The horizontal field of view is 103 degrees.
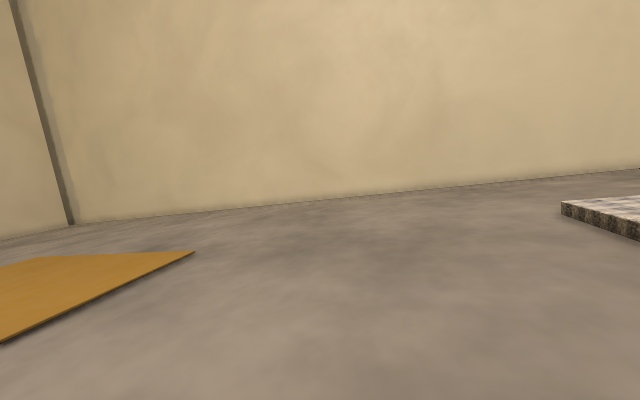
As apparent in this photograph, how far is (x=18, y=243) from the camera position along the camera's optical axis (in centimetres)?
102.1

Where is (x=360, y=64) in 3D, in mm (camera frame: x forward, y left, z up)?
(918, -146, 489)

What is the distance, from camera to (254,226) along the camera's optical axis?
2.246ft

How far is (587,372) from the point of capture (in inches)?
5.46

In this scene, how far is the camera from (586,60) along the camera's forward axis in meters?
0.738

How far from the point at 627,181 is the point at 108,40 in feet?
6.551

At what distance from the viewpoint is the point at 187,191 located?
123.8cm

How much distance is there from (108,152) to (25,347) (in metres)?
1.446

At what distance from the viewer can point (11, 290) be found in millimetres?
399

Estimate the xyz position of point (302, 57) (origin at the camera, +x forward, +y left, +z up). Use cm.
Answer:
(97.4, 6.7, 54.6)

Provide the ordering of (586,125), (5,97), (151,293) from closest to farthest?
(151,293), (586,125), (5,97)

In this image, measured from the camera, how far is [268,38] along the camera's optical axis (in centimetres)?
100.1

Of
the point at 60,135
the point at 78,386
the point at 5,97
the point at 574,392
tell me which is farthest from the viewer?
the point at 60,135

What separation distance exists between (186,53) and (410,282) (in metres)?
1.315

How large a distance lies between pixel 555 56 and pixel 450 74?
0.926ft

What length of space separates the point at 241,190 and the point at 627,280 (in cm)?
112.2

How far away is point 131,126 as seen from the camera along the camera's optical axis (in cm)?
127.6

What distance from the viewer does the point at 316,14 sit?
0.935 metres

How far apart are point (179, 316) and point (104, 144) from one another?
153.5 cm

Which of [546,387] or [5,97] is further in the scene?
[5,97]

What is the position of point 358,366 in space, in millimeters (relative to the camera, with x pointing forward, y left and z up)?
(165, -25, -108)

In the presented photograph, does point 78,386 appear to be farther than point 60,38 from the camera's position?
No

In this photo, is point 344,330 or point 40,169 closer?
point 344,330
